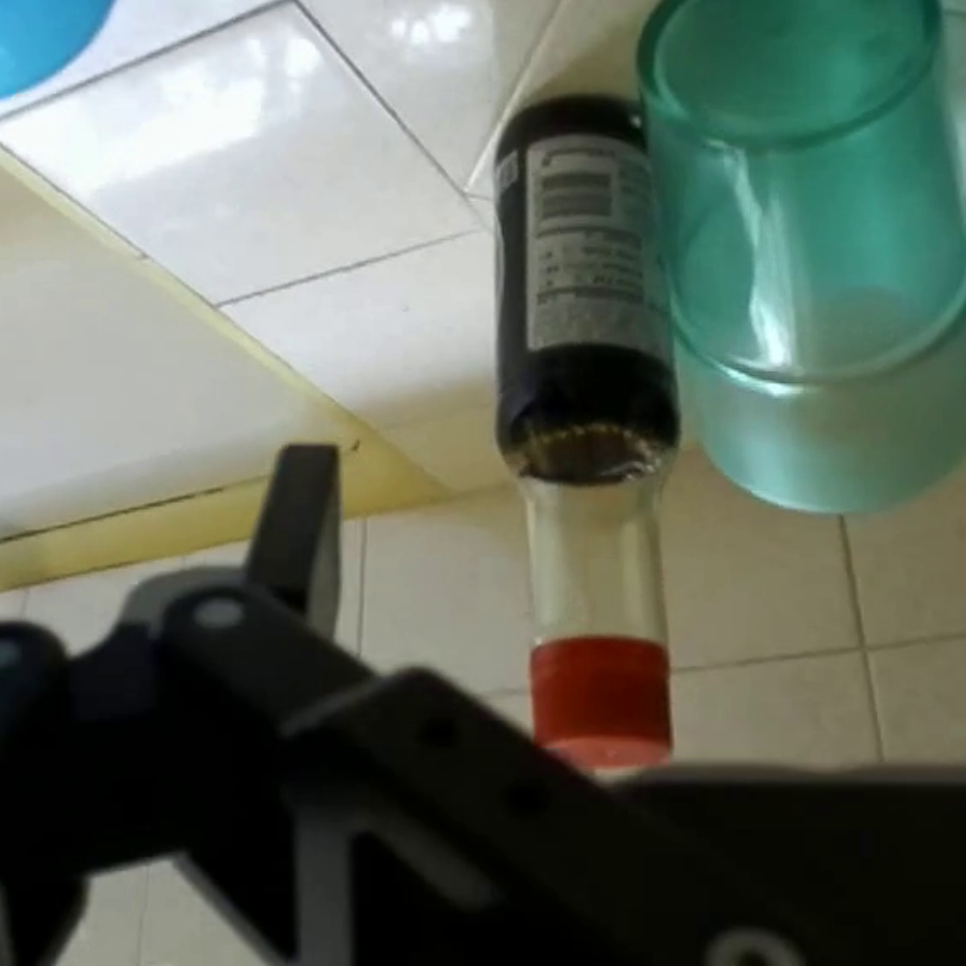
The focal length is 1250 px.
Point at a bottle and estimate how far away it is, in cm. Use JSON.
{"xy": [586, 423], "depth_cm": 28.9}
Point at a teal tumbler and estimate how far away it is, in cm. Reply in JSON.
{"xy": [822, 235], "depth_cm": 28.5}
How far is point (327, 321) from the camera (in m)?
0.437
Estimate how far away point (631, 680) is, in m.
0.281
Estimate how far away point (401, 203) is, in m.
0.377
